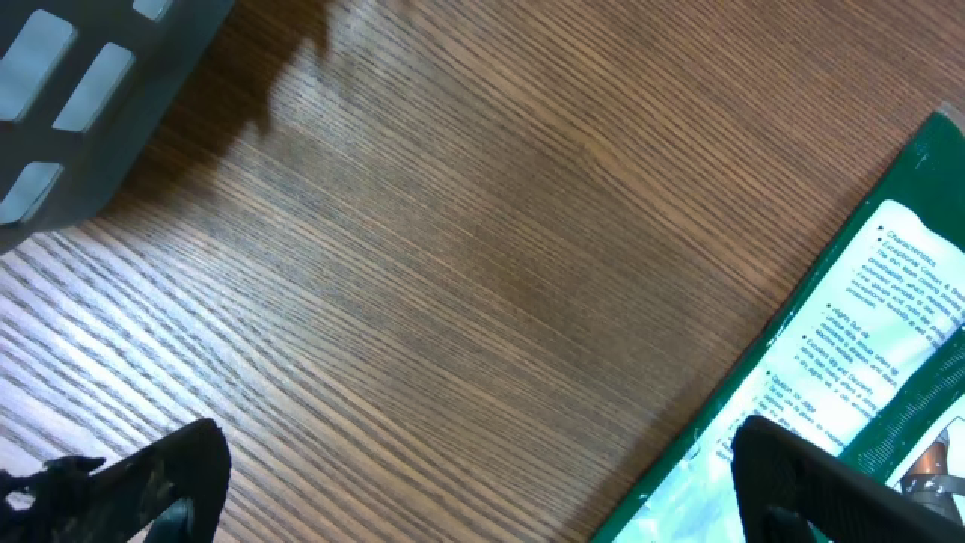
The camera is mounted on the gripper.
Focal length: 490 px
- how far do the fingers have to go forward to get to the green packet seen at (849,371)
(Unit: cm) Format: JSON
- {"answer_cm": 7.7}
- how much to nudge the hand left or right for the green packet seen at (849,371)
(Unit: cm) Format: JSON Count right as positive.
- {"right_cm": 13.8}
